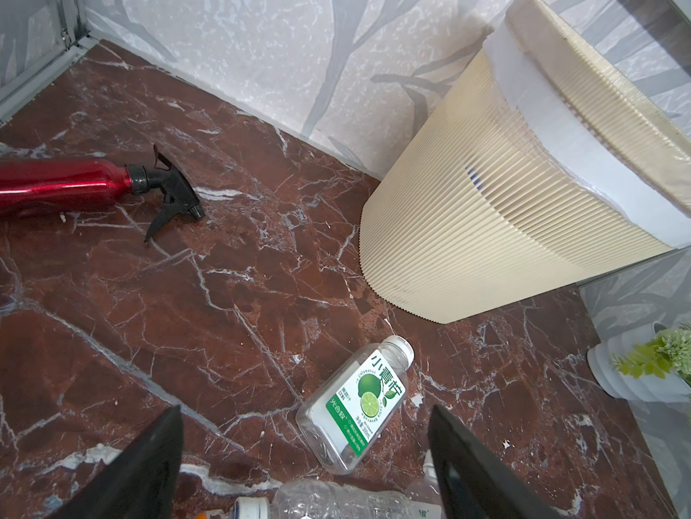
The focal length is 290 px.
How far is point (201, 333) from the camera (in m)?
0.301
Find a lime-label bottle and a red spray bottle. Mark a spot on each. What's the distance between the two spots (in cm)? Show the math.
Lime-label bottle: at (342, 417), depth ≈ 28.2 cm
Red spray bottle: at (26, 188), depth ≈ 25.7 cm
Gap across the image ≈ 34.7 cm
Depth gap = 28.2 − 25.7 = 2.5 cm
Distance = √(gap across the image² + depth gap²) = √(34.7² + 2.5²) = 34.8 cm
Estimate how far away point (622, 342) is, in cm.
54.2
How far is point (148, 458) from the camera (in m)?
0.075
